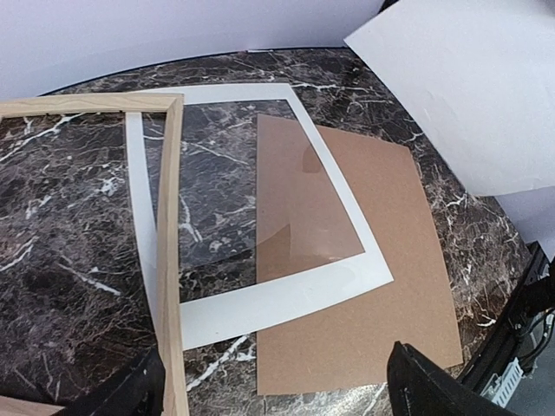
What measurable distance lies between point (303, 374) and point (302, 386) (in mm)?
14

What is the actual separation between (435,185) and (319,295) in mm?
341

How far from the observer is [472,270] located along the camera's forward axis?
42.4cm

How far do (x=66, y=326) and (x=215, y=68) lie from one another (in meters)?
0.491

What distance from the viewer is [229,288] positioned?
0.319m

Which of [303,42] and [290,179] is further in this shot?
[303,42]

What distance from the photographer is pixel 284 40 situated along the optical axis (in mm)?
627

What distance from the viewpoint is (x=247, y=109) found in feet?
1.557

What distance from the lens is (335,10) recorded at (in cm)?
61.3

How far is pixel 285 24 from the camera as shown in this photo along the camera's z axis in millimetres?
589

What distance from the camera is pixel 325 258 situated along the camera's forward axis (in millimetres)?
366

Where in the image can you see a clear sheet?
[260, 234]

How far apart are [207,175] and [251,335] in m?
0.211

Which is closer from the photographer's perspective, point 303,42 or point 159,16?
point 159,16

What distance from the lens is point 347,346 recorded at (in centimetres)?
31.3

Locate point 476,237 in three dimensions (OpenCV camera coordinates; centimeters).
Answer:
(38.9, 5.4, 46.7)

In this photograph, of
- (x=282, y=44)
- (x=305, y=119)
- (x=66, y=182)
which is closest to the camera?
(x=66, y=182)

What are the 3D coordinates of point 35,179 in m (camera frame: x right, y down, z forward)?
(-0.318, -0.040, 0.316)
